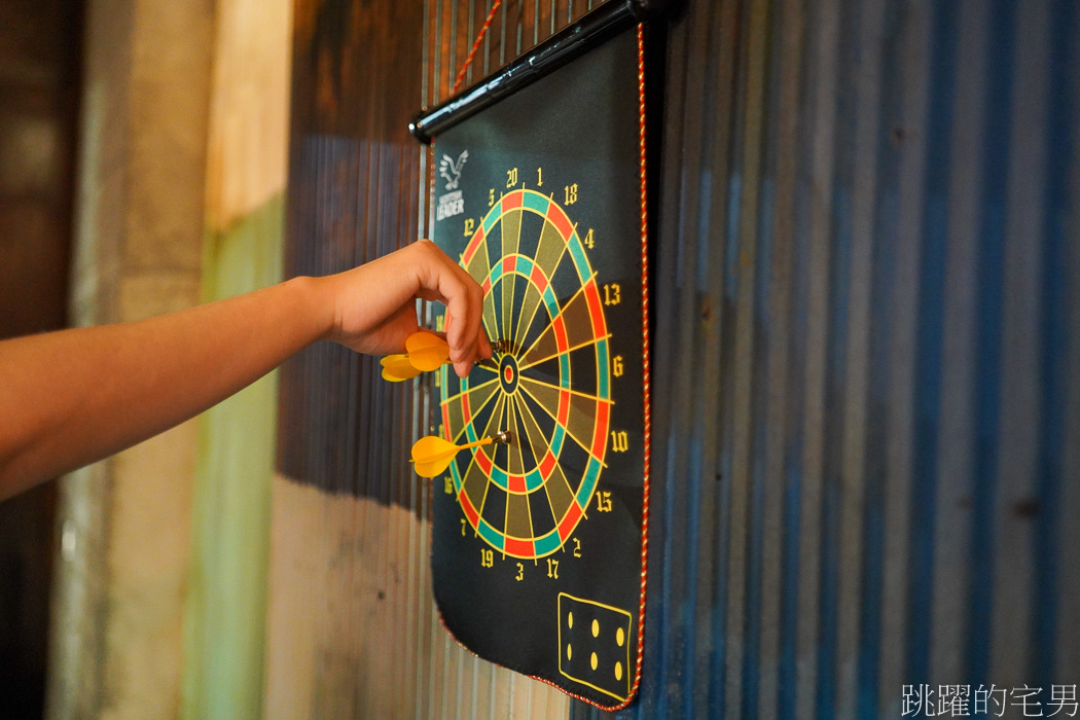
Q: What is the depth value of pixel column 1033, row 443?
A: 42.3 cm
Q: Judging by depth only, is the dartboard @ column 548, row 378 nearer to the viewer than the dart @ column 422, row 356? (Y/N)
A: N
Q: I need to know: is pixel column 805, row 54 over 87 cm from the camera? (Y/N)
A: N
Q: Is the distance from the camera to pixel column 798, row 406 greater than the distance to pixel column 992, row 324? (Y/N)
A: Y
